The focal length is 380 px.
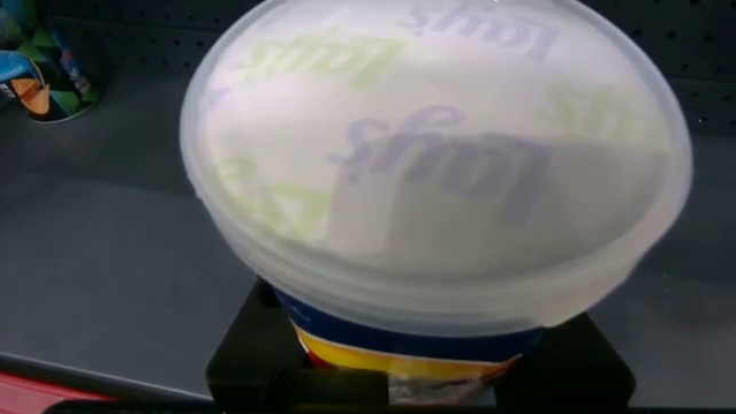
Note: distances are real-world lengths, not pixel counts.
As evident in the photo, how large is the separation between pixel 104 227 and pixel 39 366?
3.90 inches

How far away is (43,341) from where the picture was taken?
22.8cm

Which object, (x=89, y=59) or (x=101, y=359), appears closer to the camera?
(x=101, y=359)

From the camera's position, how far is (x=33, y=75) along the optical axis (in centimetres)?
32.1

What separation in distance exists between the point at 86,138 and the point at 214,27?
0.15m

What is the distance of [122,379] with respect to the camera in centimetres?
21.3

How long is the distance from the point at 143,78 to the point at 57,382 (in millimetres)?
303

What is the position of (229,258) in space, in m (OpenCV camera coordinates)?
(-0.096, 0.036, 0.264)

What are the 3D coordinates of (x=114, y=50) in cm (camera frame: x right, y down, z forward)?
(-26.2, -16.3, 39.1)

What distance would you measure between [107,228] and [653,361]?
37.5 centimetres

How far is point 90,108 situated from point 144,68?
0.229ft

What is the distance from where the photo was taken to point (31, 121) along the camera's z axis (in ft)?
1.18

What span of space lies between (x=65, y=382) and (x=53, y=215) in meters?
0.14

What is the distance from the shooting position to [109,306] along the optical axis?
24.2cm

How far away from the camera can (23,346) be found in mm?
226

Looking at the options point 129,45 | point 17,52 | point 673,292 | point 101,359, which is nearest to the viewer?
point 101,359

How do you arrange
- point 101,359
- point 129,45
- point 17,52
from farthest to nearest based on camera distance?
point 129,45, point 17,52, point 101,359

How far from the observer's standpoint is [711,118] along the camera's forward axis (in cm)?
32.9

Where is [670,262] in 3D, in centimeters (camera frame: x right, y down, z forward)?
(21.4, 3.9, 26.7)

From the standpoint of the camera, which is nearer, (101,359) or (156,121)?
(101,359)

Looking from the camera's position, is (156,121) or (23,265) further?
(156,121)

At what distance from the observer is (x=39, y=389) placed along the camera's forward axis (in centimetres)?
21.5

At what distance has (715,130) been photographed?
33.7cm
